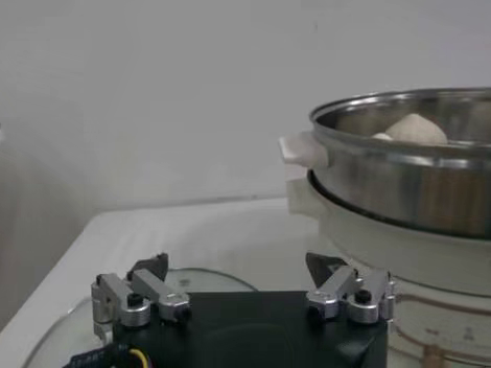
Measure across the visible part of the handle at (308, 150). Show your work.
Physical size ≈ 4.7 cm
Edge pixels: (281, 150), (326, 150)
Size in the image = 326 − 281 = 45 px
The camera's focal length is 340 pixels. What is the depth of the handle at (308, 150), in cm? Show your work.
Depth = focal length × physical size ÷ size in the image = 340 × 4.7 ÷ 45 = 35.5 cm
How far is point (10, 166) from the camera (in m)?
0.72
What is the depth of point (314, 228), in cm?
58.8
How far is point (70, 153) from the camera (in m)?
0.70
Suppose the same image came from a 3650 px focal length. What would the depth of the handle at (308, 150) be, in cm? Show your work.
Depth = focal length × physical size ÷ size in the image = 3650 × 4.7 ÷ 45 = 381.2 cm
